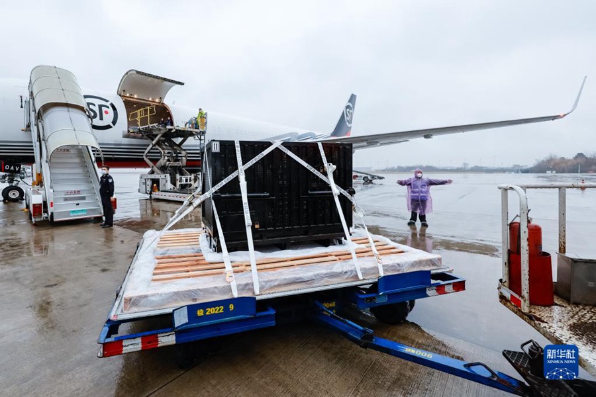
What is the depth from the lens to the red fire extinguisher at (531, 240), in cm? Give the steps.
Opposite edges: (530, 222), (530, 255)
Real span across the line of sight ~ 24.0 cm
Apparent span = 255 - 222 = 33 px
Focal length ~ 310 px
Depth = focal length * real span / apparent span = 310 * 24.0 / 33 = 225.5 cm
